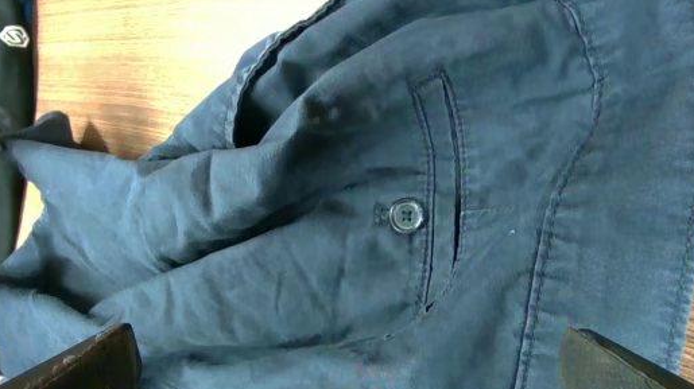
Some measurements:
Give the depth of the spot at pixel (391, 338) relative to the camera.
approx. 19.8 centimeters
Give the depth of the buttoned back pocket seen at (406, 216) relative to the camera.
approx. 20.0 centimeters
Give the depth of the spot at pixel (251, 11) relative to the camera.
approx. 27.0 centimeters
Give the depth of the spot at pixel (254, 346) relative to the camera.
approx. 23.1 centimeters
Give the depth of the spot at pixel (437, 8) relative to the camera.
approx. 19.3 centimeters
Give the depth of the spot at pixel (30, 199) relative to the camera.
approx. 41.8 centimeters
